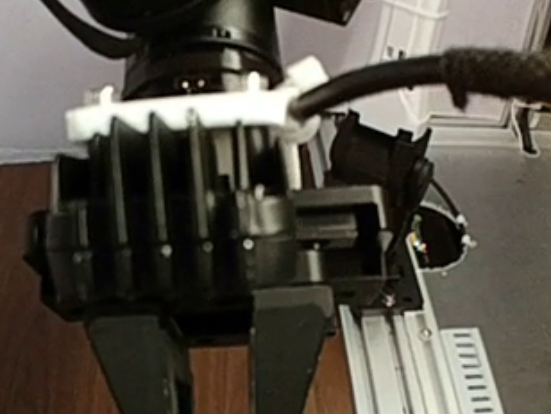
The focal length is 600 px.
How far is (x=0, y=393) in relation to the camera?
1.506ft

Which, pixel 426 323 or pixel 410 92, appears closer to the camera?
pixel 410 92

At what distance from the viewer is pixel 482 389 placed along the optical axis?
485 millimetres

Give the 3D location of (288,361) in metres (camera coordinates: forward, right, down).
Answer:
(0.144, 0.004, 0.037)

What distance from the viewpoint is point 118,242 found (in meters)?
0.077

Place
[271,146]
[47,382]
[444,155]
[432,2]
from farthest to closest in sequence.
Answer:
[444,155] → [47,382] → [432,2] → [271,146]

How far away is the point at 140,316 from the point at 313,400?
1.197ft

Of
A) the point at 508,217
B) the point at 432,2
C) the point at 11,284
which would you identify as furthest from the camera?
the point at 508,217

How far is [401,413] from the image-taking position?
1.537ft

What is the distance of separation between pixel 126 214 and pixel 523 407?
48.8cm

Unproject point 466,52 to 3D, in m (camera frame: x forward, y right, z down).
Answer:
(0.079, 0.026, -0.021)

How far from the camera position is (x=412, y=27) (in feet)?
1.476

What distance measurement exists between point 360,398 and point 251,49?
363mm

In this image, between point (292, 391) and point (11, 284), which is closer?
point (292, 391)

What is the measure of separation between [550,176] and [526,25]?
186mm

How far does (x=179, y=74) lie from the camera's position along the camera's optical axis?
0.600 ft

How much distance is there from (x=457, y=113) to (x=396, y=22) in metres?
0.341

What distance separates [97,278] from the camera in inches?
3.04

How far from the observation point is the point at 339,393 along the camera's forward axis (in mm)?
481

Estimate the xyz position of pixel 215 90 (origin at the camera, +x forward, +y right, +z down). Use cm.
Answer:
(18.0, -1.8, -3.5)

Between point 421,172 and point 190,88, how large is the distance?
350 mm

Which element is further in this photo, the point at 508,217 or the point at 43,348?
the point at 508,217

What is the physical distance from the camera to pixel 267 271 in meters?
0.079
